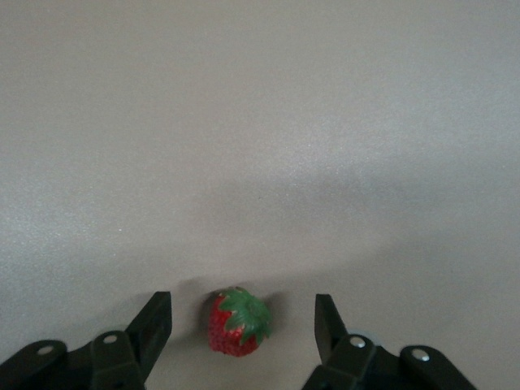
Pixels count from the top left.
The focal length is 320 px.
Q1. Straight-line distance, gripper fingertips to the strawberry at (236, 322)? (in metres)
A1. 0.02 metres

